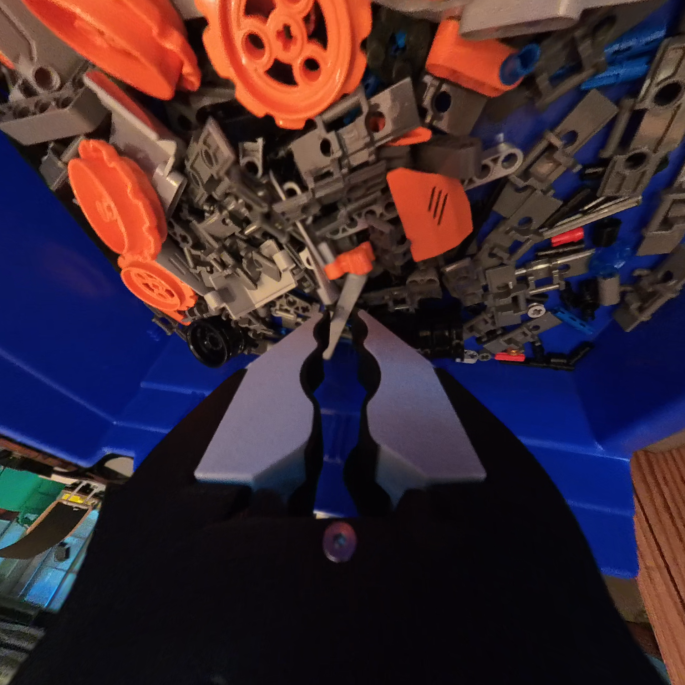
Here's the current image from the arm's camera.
Along the viewing direction, how far away is the surface at (434,440)? [inches]
2.8 in
I'd like to know how much farther the deep blue plastic bin at (66,333) is than the large orange toothed wheel at (285,55) from where the camera is. [inches]
2.9 in
How far off is the large orange toothed wheel at (285,55) from the surface at (434,440)? [inches]
4.0 in
For this image, determine the depth of the surface at (441,154). [inches]
3.4 in
Using depth, how far is the small black wheel at (211,343) from the small orange connector at (350,261)? [inches]
4.2 in
checking depth order, the small orange connector at (350,261) or the small black wheel at (211,343) nearer the camera?
the small orange connector
